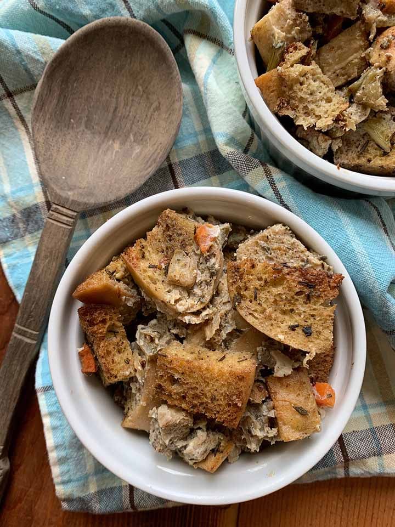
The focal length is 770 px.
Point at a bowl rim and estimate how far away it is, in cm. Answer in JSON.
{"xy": [280, 217], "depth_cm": 31.9}
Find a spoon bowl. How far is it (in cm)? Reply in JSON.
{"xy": [106, 112], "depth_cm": 34.7}
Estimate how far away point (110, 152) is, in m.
0.347
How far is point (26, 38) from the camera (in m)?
0.360
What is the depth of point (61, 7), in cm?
36.0
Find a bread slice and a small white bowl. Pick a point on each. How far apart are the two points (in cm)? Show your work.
Bread slice: at (286, 302), depth ≈ 31.0 cm
Small white bowl: at (134, 443), depth ≈ 32.3 cm
Difference across the image ≈ 8.6 cm
Depth difference = 32.3 − 31.0 = 1.3 cm
Straight-line distance = √(difference across the image² + depth difference²) = √(8.6² + 1.3²) = 8.7 cm
